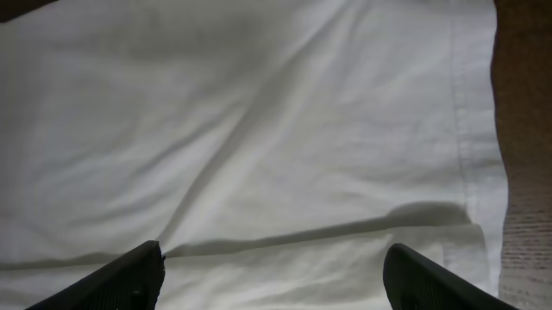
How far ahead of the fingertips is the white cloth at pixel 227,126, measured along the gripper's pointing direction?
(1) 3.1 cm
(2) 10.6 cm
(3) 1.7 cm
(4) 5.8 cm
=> 2
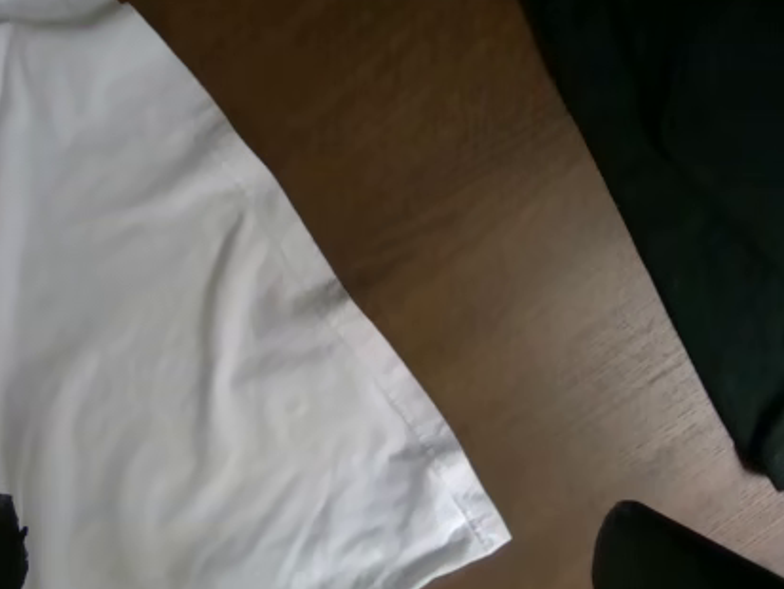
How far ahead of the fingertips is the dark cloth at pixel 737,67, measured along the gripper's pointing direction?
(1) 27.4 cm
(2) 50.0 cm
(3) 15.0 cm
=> 1
